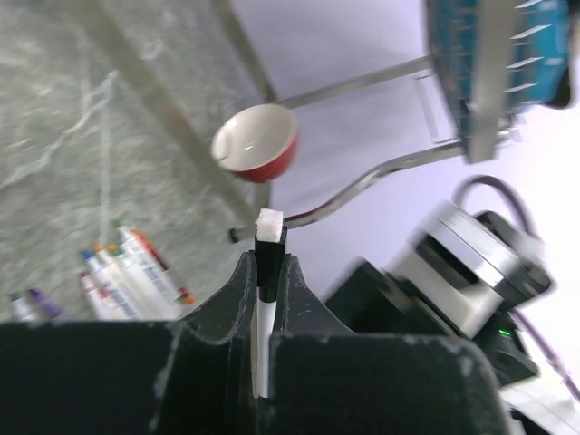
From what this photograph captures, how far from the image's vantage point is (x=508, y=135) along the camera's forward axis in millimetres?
445

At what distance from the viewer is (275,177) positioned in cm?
46.3

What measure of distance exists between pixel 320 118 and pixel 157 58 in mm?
352

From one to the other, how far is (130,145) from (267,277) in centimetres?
31.8

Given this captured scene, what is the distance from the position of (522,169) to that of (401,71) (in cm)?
28.3

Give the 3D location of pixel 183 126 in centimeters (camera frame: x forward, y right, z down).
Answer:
(33.7, -10.0, -8.9)

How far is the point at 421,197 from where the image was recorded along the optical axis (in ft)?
2.244

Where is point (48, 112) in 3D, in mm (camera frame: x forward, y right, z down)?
(284, -195, -87)

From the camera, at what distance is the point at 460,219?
0.586ft

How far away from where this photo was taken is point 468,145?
1.329ft

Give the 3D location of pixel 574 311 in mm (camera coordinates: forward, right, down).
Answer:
(632, 514, 165)

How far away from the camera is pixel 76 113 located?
12.24 inches

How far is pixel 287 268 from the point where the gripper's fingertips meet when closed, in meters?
0.028

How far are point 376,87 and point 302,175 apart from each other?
222 mm

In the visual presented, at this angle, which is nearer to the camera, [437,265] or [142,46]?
[437,265]

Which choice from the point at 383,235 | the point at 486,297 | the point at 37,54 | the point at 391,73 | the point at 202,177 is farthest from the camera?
the point at 383,235

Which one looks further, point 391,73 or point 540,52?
point 391,73

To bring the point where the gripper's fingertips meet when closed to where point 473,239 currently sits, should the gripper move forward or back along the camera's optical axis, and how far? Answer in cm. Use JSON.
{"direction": "forward", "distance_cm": 2.7}

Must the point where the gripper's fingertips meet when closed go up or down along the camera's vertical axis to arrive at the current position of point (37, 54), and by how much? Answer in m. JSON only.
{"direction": "up", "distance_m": 0.152}

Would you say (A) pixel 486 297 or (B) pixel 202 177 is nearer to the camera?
(A) pixel 486 297

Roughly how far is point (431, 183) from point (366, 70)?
0.820ft

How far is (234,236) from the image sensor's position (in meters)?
0.541

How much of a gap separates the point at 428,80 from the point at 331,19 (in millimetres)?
219

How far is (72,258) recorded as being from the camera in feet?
0.918

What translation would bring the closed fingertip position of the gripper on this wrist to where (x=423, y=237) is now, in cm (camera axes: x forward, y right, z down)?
(5.1, 8.2, -0.7)

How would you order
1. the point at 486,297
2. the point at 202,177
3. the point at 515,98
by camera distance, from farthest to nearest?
the point at 202,177 > the point at 515,98 > the point at 486,297

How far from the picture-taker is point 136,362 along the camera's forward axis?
32 mm
